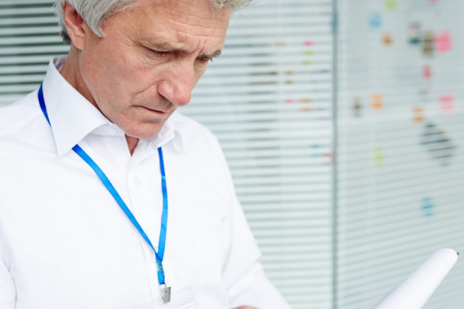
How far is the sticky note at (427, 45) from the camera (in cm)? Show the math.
Edges: (428, 30), (427, 56)
Actual size ≈ 12.1 cm
Size in pixels = √((428 - 427)² + (56 - 30)²) = 26 px
Focal length ≈ 490 px
Distance = focal length × actual size / size in pixels = 490 × 12.1 / 26 = 228.0 cm
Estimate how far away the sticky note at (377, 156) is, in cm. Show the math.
Edges: (380, 147), (376, 167)
Actual size ≈ 9.0 cm
Size in pixels = √((380 - 376)² + (167 - 147)²) = 20 px
Distance = focal length × actual size / size in pixels = 490 × 9.0 / 20 = 220.5 cm
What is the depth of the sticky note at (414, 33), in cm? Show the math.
Edges: (414, 21), (414, 45)
Actual size ≈ 10.7 cm
Size in pixels = 45 - 21 = 24 px
Distance = focal length × actual size / size in pixels = 490 × 10.7 / 24 = 218.5 cm
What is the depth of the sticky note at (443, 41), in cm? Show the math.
Edges: (443, 31), (443, 52)
Actual size ≈ 10.0 cm
Size in pixels = 52 - 31 = 21 px
Distance = focal length × actual size / size in pixels = 490 × 10.0 / 21 = 233.3 cm
